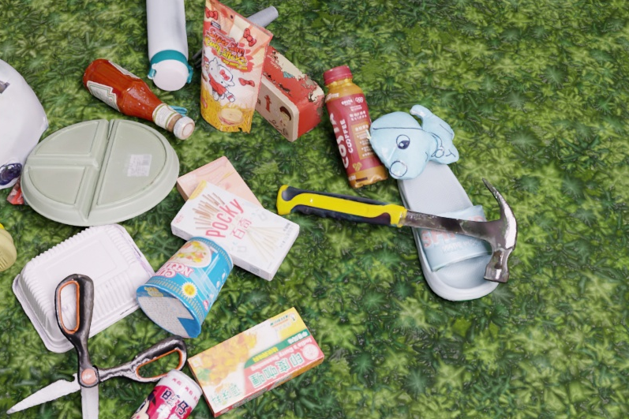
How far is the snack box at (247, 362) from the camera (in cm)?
91.3
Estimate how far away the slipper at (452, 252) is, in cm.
99.9
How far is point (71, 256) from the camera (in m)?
0.93
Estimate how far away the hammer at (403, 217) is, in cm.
97.0
